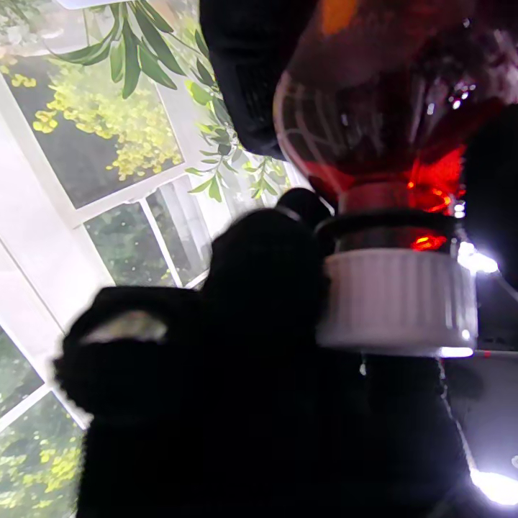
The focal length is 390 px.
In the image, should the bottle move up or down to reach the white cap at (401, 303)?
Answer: Down.
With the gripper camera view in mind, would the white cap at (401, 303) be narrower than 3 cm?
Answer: Yes.
